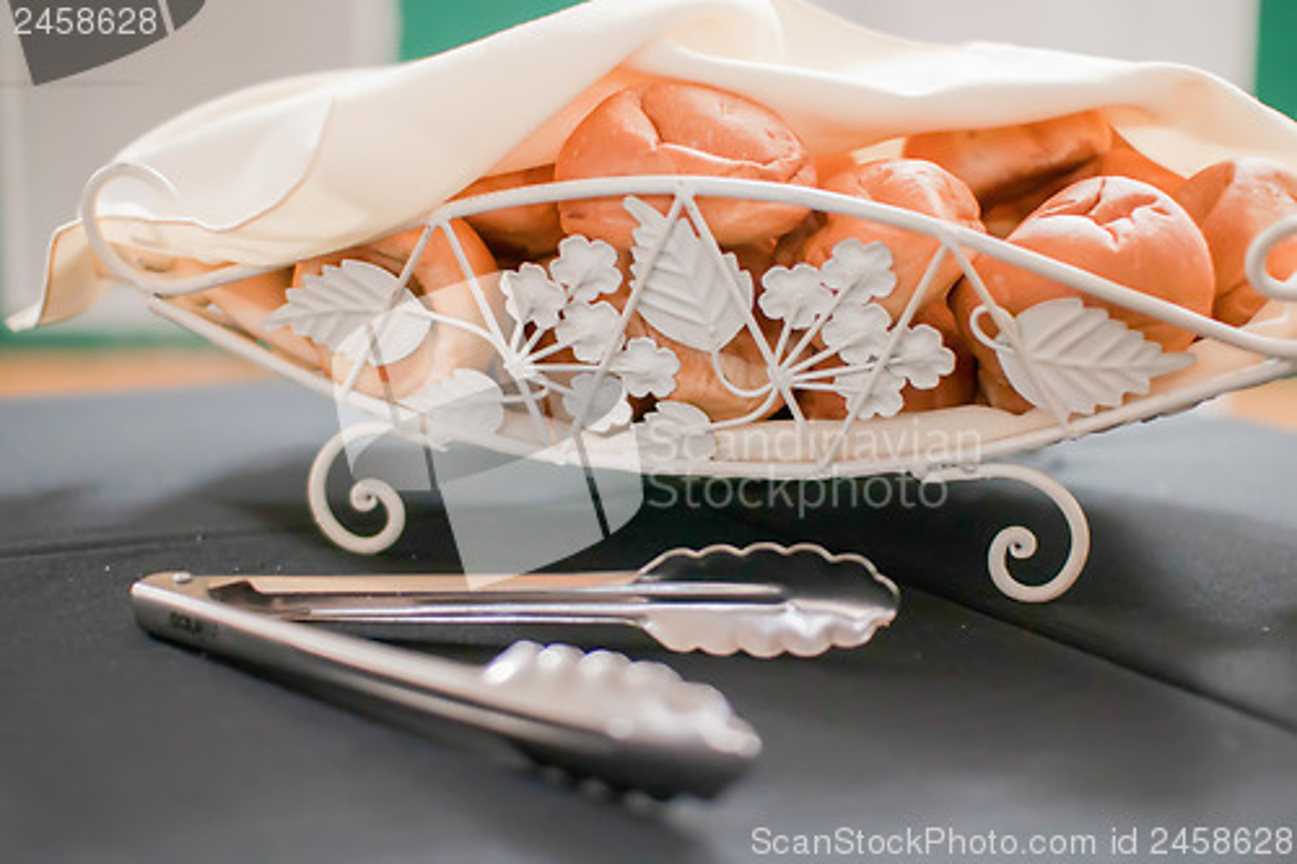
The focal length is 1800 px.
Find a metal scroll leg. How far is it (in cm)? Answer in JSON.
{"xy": [1023, 535], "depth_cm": 56.2}
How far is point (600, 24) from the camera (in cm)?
57.9
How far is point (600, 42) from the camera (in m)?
0.578
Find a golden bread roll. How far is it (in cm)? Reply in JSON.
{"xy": [1098, 247], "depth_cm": 53.8}
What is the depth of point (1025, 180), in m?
0.620
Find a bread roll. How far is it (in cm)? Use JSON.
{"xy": [683, 151], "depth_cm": 55.8}
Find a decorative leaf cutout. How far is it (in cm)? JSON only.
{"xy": [1082, 356], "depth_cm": 54.5}
